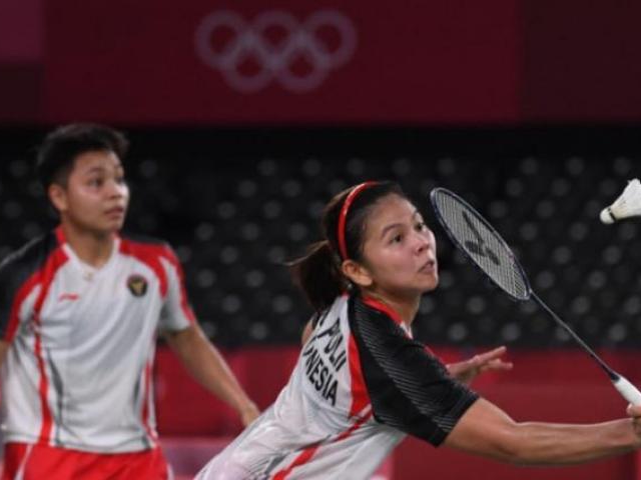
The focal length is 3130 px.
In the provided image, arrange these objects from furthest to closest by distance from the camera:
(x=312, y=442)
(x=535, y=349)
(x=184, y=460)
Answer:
(x=535, y=349)
(x=184, y=460)
(x=312, y=442)

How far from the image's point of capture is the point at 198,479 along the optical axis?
556 cm

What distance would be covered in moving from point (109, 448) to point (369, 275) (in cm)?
185

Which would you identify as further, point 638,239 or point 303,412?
point 638,239

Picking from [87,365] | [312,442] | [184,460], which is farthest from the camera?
[184,460]

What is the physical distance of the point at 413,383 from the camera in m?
4.88

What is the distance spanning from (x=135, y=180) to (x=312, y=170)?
851 mm

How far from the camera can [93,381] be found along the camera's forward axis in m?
6.89

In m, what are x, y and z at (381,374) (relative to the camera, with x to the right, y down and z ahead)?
(0.10, 0.21, 4.93)

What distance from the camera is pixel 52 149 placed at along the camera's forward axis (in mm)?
7191

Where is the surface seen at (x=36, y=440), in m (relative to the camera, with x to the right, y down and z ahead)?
(-0.62, 0.44, 6.88)

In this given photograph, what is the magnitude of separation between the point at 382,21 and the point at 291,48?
0.43 meters

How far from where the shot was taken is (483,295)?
47.4 feet

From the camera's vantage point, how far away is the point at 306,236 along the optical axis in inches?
582

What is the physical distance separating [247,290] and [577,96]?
180cm

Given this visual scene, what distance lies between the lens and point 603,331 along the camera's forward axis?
1406cm

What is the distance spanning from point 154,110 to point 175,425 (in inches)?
147

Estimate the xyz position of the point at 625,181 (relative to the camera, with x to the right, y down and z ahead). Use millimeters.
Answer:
(1442, -277, 14790)

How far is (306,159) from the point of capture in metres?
15.0

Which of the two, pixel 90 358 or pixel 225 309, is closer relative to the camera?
pixel 90 358

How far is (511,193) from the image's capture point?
14.8 m

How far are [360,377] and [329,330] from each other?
22cm
